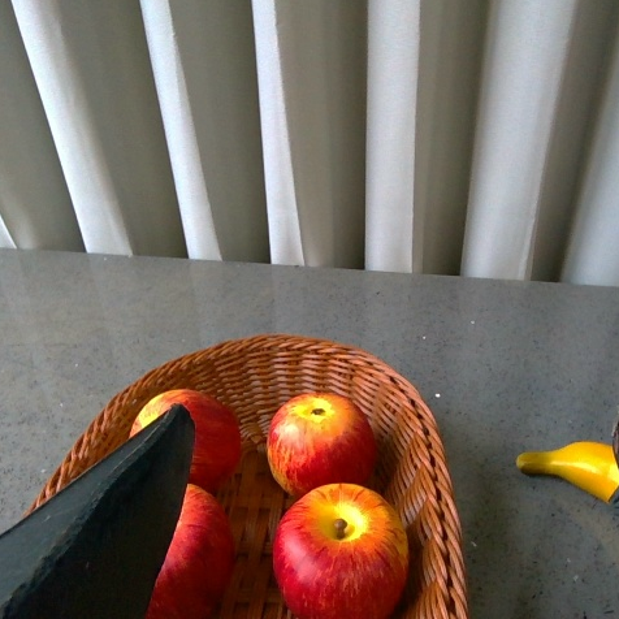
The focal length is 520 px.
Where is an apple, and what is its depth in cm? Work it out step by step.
Pixel: (340, 548)
Opposite edges: (273, 551), (407, 551)
Apparent size = 407 − 273 = 134 px
Real size ≈ 6.7 cm
Distance = focal length × real size / apparent size = 520 × 6.7 / 134 = 26.0 cm
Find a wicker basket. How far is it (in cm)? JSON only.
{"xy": [255, 372], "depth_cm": 42.6}
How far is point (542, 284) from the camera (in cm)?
66.1
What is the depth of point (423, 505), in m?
0.300
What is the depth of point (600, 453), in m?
0.378
